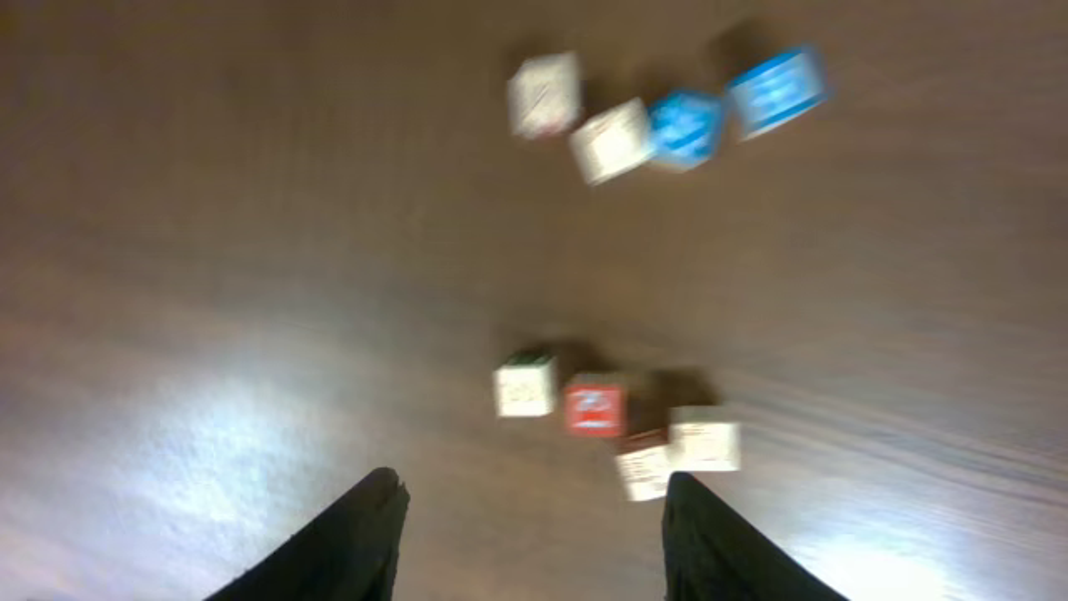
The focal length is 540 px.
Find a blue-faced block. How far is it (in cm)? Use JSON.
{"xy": [780, 89], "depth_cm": 28.3}
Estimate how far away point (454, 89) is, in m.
0.35
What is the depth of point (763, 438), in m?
0.34
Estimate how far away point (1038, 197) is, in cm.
29.1
